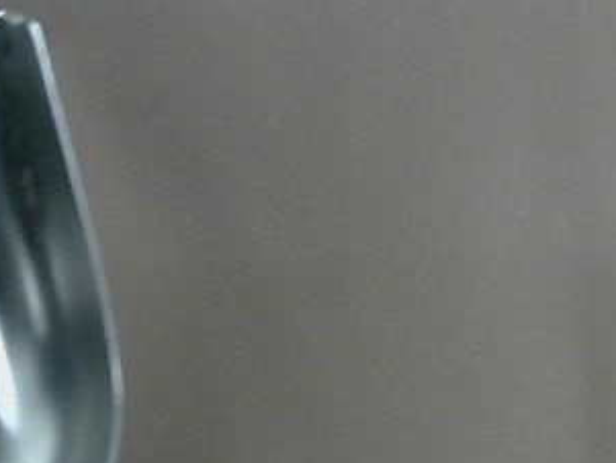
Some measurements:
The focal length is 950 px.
The camera's distance to the point at (179, 64) comes out to 0.245 meters.
The point at (168, 179) is at a depth of 0.245 meters.
The point at (467, 386) appears at a camera distance of 0.261 meters.
The image puts the point at (539, 433) at a depth of 0.264 meters.
